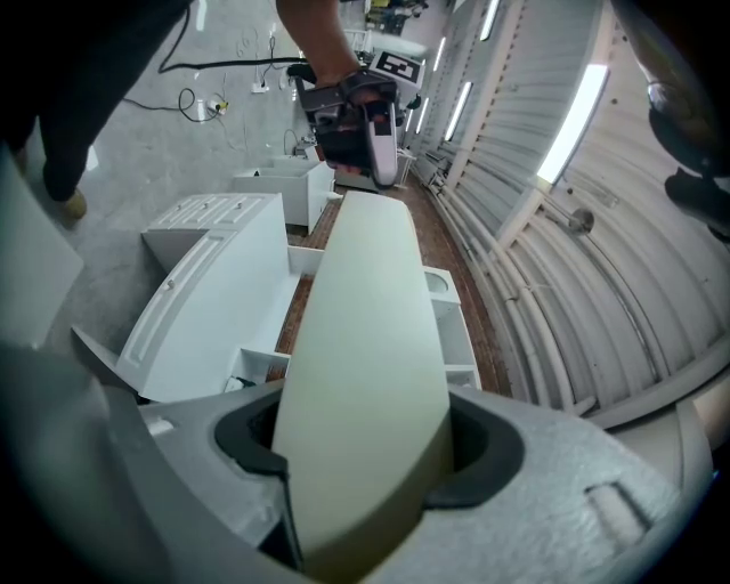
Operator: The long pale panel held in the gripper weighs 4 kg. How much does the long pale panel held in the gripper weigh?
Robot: The long pale panel weighs 4 kg.
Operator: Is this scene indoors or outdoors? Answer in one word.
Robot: Indoors
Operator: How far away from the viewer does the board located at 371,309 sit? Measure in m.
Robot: 0.10 m.
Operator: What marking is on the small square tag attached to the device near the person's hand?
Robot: The tag has a black and white blocky pattern.
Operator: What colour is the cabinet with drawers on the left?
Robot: The cabinet with drawers is white.
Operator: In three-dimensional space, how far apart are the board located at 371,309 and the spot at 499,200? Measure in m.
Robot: 3.08 m.
